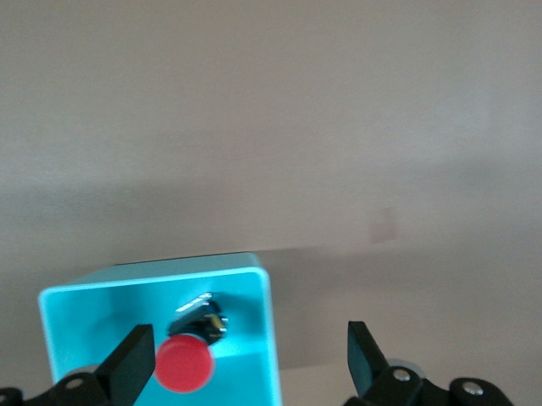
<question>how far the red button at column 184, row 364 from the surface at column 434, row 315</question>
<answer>22.8 cm.</answer>
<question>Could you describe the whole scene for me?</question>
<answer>Two black gripper fingers reach in from the bottom of the view, above a plain greyish surface. On the left is an open bright cyan box holding a dark, shiny object with a round red end. The rest of the surface is mostly empty, with soft shadows across it.</answer>
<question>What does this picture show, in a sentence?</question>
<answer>It shows a robot gripper's black fingers near an open cyan box that has a dark, shiny item with a round red end inside it.</answer>
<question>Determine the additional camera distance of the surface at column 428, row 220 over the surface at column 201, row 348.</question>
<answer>7.8 cm.</answer>
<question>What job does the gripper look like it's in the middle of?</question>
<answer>Possibly placing or picking an item at a bin</answer>
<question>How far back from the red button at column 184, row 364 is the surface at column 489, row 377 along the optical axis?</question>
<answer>10.4 cm.</answer>
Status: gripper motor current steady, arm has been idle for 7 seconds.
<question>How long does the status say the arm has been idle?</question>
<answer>The arm has been idle for 7 seconds.</answer>
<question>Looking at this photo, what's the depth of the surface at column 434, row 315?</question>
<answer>30.4 cm.</answer>
